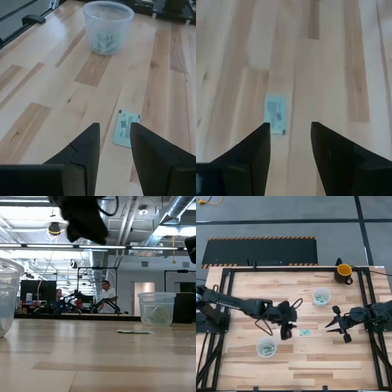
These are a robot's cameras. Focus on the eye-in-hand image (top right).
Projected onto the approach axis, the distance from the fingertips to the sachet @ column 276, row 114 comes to 15.7 centimeters.
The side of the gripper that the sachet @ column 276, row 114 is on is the left.
